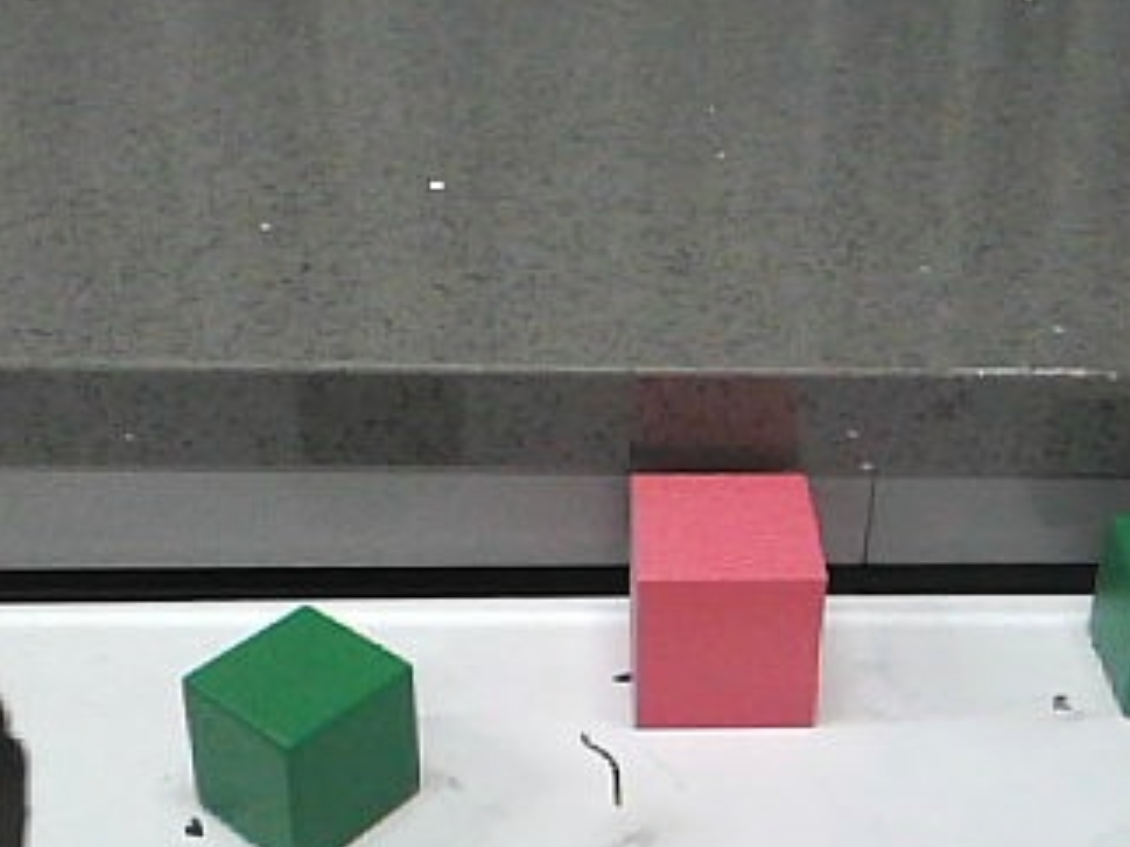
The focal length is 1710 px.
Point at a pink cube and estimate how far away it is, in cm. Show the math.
Pixel: (725, 547)
Edge pixels: (727, 477), (727, 726)
Apparent size = 726 - 477 = 249 px
Real size ~ 8.0 cm
Distance = focal length * real size / apparent size = 1710 * 8.0 / 249 = 54.9 cm
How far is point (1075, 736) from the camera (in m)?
0.558
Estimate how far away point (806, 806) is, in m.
0.527
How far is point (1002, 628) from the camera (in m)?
0.607
